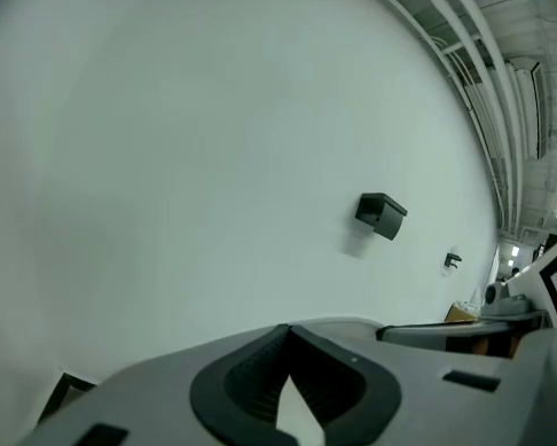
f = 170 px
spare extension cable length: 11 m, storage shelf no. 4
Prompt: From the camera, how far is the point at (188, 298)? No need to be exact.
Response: 0.45 metres

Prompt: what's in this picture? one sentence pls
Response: A wide-angle view past a black gripper part toward a pale wall with two dark fixtures mounted on it and white pipes running overhead at the right.

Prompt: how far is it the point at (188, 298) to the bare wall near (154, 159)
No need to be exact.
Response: 0.39 metres

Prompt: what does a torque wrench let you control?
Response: how tightly a fastener is turned

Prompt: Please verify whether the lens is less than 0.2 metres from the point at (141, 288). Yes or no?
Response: no

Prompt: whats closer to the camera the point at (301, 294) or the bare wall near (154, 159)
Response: the bare wall near (154, 159)

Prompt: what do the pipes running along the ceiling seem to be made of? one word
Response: metal

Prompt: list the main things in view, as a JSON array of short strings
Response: ["pale wall", "dark boxy fixture on wall", "smaller dark wall fixture", "white overhead pipes", "black gripper part", "grey surface"]

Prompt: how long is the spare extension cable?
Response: The spare extension cable is 11 m long.

